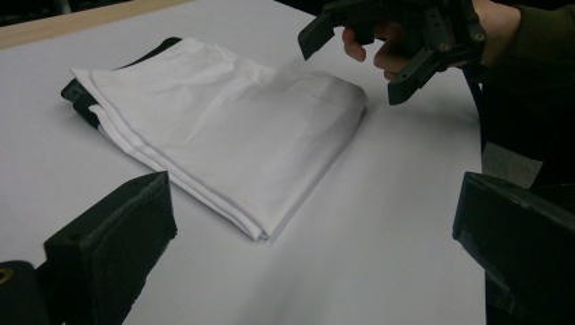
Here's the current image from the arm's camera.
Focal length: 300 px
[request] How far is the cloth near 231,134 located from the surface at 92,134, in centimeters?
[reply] Best guess: 11.8 cm.
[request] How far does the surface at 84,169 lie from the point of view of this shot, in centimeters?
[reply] Approximately 22.6 cm.
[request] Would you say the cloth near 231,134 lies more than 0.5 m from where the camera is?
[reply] No
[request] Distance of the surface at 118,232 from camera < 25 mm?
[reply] No
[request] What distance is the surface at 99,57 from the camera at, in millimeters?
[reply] 339 mm from the camera.
